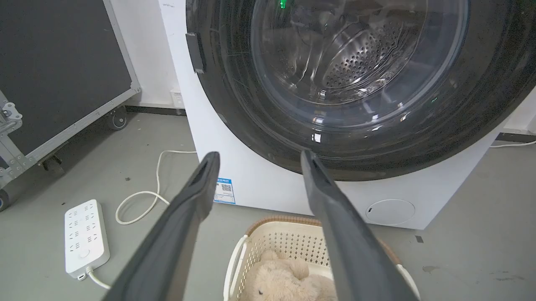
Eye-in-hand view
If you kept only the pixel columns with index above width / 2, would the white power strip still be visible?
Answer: no
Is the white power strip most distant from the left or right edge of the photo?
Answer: right
